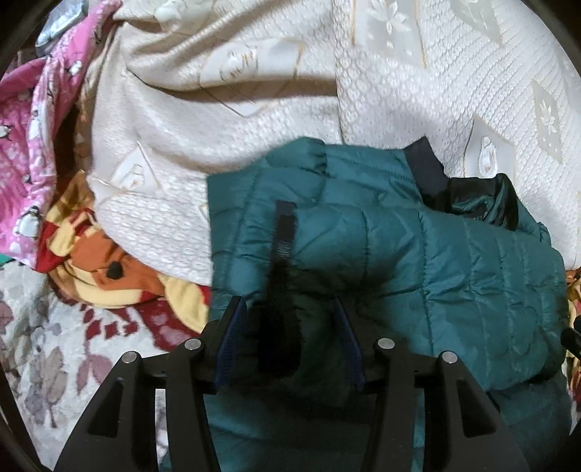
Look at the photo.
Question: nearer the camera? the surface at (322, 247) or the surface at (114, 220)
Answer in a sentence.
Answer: Checking the surface at (322, 247) against the surface at (114, 220), the one with less depth is the surface at (322, 247).

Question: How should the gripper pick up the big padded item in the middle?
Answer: Pinch a fabric fold and lift gently.

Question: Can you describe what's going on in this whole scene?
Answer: A dark teal, puffy fabric item with black trim lies in front of the gripper's black fingers. Behind it is a pale quilted fabric with a stitched pattern, and more patterned cloths in pink, orange and brown are bunched up on the left.

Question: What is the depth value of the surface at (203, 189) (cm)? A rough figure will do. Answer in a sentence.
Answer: Seen from the camera, the surface at (203, 189) lies at a depth of 22 cm.

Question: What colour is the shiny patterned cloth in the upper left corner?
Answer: Pink

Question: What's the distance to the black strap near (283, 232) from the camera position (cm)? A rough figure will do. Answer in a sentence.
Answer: From the look of it, the black strap near (283, 232) is 13 cm from the camera.

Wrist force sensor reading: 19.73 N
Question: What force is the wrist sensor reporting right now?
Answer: The wrist force sensor is reporting 19.73 N.

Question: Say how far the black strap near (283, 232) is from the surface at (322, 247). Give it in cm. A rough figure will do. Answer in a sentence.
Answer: A straight line from the black strap near (283, 232) to the surface at (322, 247) would be 2 cm long.

